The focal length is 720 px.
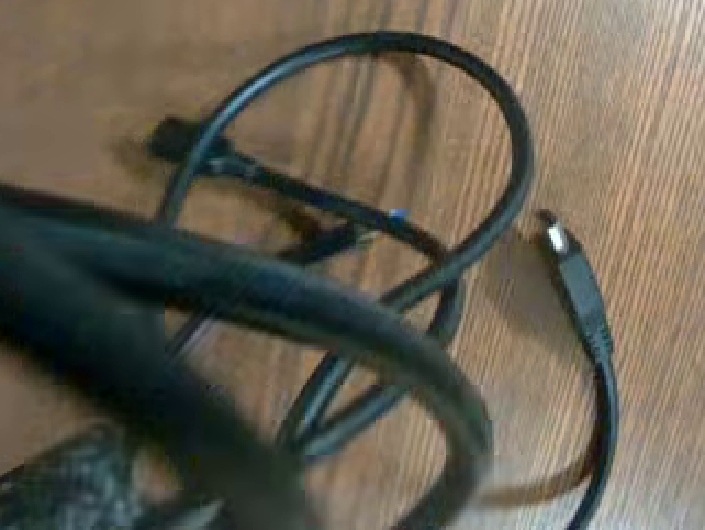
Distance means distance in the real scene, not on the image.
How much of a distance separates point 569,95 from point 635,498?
0.455 feet

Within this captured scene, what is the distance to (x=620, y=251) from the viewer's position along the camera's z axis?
218 mm

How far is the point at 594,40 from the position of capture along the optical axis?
0.203 meters

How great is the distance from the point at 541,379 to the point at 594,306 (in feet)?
0.098

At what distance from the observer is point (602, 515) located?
241 millimetres

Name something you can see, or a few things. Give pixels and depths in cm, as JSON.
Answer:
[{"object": "plug", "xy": [567, 265], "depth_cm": 21.7}]

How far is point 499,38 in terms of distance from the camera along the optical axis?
0.205 metres

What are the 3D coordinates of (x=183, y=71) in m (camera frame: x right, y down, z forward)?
(-0.049, -0.057, 0.213)

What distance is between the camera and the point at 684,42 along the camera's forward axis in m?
0.202

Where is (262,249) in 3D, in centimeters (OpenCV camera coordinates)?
(-2.7, -0.5, 22.5)

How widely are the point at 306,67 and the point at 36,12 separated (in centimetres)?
7.8

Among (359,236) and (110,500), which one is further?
(359,236)

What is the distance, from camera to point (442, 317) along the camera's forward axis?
0.732 ft

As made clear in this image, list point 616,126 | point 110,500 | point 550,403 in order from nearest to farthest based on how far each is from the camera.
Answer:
point 110,500, point 616,126, point 550,403

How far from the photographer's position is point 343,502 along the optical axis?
0.244 meters

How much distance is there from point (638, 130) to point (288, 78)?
107 mm

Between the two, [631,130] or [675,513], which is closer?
[631,130]

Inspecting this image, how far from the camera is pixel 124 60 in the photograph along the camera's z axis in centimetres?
21.4
